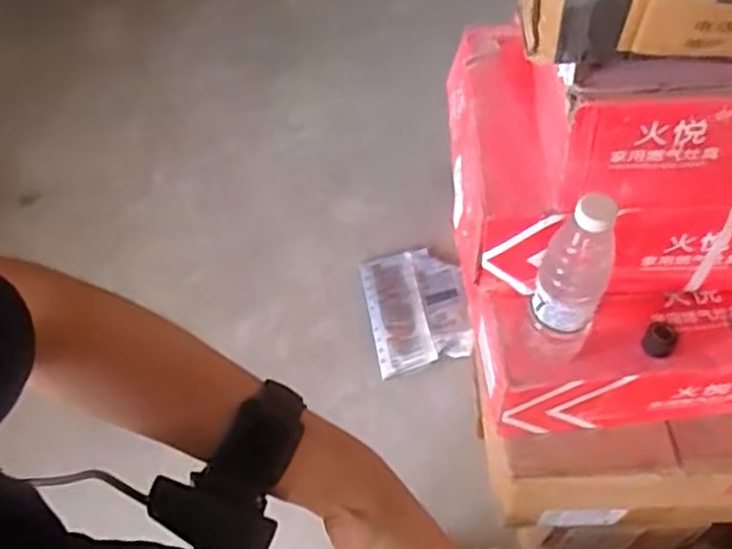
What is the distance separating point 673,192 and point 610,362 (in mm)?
185

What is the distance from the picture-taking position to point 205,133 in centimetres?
195.5

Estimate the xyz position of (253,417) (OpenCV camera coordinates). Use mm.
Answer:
(-60, 76, 397)

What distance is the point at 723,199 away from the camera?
67.1 centimetres

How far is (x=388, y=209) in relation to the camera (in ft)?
5.917

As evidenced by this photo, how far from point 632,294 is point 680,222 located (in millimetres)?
112

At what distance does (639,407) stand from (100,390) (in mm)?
614

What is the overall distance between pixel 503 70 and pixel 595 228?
31.3 centimetres

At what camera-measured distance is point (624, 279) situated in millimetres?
775

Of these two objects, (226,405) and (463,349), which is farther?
(463,349)

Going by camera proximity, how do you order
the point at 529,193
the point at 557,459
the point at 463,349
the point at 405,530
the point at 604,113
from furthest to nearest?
the point at 463,349 > the point at 557,459 > the point at 529,193 > the point at 604,113 > the point at 405,530

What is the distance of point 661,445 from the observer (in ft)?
2.695

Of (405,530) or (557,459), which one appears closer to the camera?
(405,530)

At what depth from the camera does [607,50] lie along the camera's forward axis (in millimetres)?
552

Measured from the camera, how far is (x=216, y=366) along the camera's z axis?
0.395 metres

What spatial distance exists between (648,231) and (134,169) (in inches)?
64.63

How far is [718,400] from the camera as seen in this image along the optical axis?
0.807 meters

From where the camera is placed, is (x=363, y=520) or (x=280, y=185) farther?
(x=280, y=185)

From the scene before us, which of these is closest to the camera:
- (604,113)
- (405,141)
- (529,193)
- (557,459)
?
(604,113)

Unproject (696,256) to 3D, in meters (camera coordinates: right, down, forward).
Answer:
(0.327, -0.018, 0.739)

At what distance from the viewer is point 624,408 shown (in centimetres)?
80.8

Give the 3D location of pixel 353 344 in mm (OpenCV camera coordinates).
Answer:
(-27, 153, 1627)

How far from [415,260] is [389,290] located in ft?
0.396
